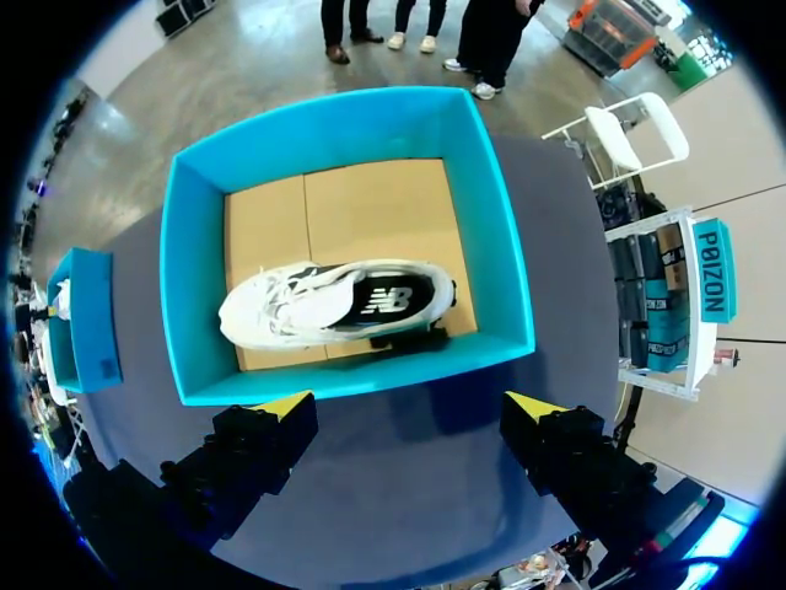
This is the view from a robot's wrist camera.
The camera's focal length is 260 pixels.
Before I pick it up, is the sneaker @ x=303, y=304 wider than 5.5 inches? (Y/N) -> N
